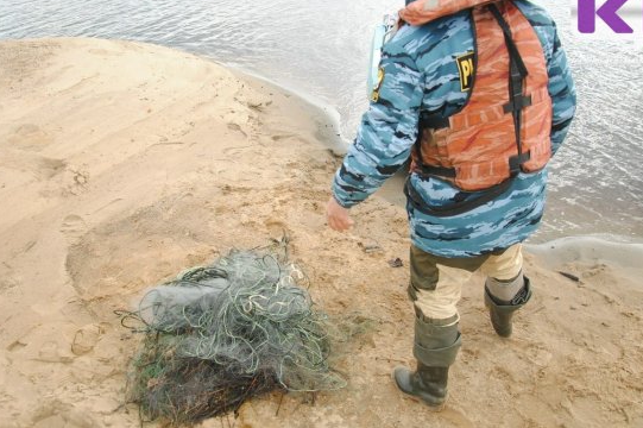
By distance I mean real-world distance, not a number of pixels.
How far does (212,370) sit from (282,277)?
0.61 meters

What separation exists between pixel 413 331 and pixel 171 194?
2.32 meters

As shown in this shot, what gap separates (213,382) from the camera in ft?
7.87

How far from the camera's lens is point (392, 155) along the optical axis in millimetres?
1842

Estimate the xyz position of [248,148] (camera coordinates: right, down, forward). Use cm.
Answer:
(-71, -65, 505)

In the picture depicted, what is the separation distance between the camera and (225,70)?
7.14 m

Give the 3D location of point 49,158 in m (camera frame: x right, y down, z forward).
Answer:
(-2.45, -0.50, 4.65)

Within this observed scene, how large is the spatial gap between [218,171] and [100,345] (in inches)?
83.6

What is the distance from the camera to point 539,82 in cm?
183

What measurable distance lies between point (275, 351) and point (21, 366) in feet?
4.20

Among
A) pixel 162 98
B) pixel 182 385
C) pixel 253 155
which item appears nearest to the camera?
pixel 182 385

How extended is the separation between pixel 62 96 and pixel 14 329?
380 cm

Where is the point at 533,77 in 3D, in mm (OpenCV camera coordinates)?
(744, -478, 1808)

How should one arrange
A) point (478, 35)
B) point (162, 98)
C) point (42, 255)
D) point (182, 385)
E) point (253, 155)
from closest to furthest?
point (478, 35)
point (182, 385)
point (42, 255)
point (253, 155)
point (162, 98)

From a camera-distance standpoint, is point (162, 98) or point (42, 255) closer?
point (42, 255)

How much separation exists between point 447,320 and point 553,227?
2251 millimetres

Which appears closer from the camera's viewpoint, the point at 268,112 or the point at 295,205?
the point at 295,205

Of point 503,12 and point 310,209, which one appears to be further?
point 310,209

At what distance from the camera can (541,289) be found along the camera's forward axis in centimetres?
327

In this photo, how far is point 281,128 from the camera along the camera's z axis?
5640 mm

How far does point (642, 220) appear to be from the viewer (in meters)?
4.11

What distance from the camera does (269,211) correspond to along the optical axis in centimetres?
403

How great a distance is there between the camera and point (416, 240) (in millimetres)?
2179
